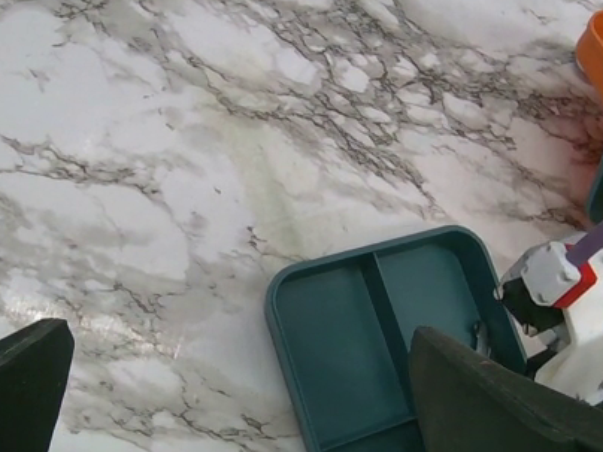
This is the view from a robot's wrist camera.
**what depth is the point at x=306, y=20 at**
approx. 45.0 cm

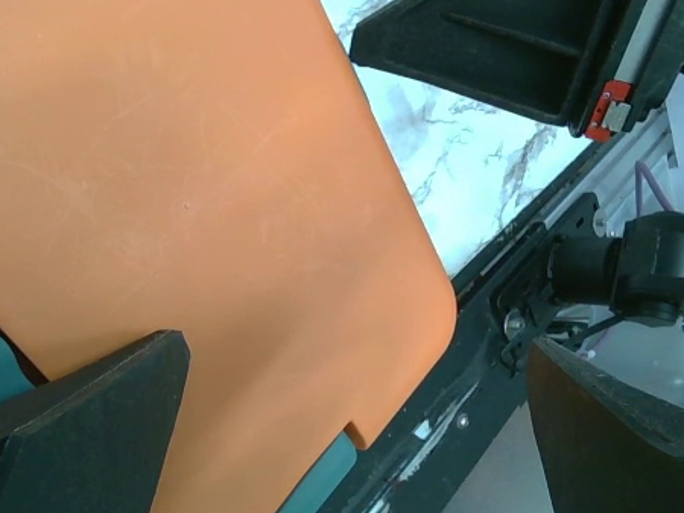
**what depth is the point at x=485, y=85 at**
approx. 21.0 cm

